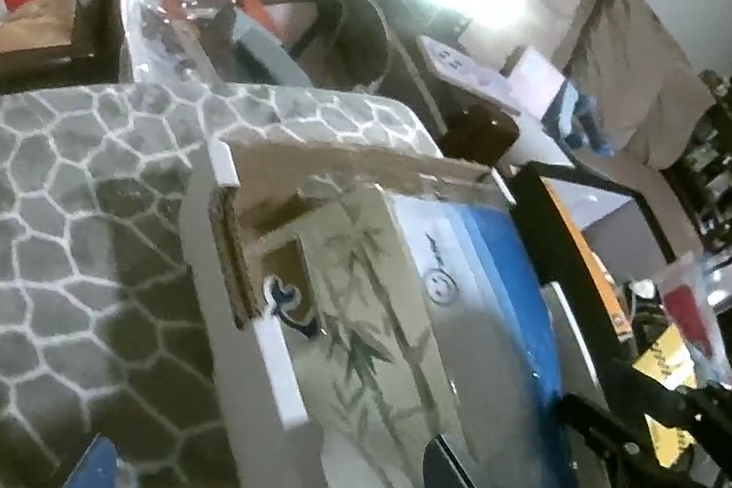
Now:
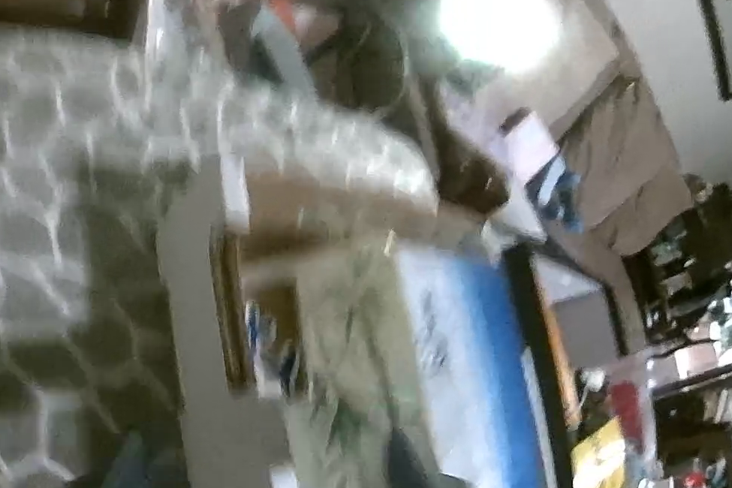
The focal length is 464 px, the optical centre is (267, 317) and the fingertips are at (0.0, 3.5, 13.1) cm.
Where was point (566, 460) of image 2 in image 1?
[628, 372]
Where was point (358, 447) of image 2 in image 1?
[373, 378]
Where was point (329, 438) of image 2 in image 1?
[346, 374]
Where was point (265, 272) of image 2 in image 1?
[272, 237]
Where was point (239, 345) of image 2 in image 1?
[245, 295]
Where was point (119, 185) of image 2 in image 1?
[120, 199]
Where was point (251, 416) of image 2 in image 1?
[256, 361]
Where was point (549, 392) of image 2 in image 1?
[587, 306]
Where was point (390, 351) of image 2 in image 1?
[391, 283]
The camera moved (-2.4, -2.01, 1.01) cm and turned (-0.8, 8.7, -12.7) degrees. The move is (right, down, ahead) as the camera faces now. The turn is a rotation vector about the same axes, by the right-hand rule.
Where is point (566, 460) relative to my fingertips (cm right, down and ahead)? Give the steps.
Same point in image 1: (628, 372)
Lens distortion: too large to triangulate
Depth ~ 26.2 cm
Right of the camera ~ 20.7 cm
Down from the camera ~ 9.9 cm
From the fingertips = (right, down, depth) - fingertips = (20.7, 9.9, 26.2) - (0.0, 3.5, 13.1) = (20.7, 6.4, 13.1) cm
Would the fingertips close on that exact spot? no
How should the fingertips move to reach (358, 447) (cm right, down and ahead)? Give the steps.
Same point in image 1: (373, 378)
Lens distortion: small
With the camera's turn undone = (373, 378) rotated by (0.8, -8.7, 12.7) degrees = (286, 384)
Parallax in x = 286 - 358 = -72 px
Pixels from centre = 286 - 267 = 19 px
Depth = (focal length * move right - pixels from centre * move ahead) / parallax = (464 * (-2.4) - 19 * 1.01) / (-72) = (-1113.6 - 19.19) / (-72) = -1132.79 / (-72) = 15.7 cm
Right of the camera ~ 3.2 cm
Down from the camera ~ 4.6 cm
From the fingertips = (right, down, depth) - fingertips = (3.2, 4.6, 15.7) - (0.0, 3.5, 13.1) = (3.2, 1.1, 2.6) cm
Would the fingertips close on that exact spot? no
